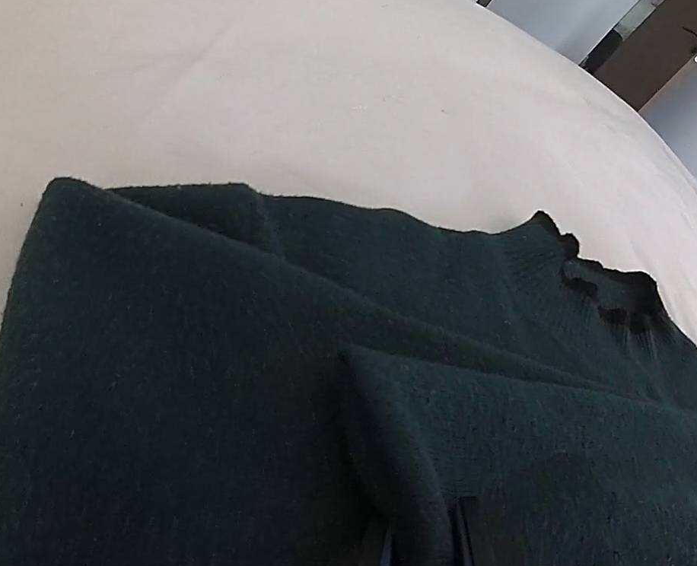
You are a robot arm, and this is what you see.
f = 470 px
(1) What's the distance from my viewpoint to pixel (628,205)?
Solution: 415 millimeters
(2) Which is at a greater distance from the camera, pixel (387,17) or pixel (488,169)?
Solution: pixel (387,17)
(3) What distance is there between pixel (513,62) and pixel (693,546)?
Solution: 673 millimeters
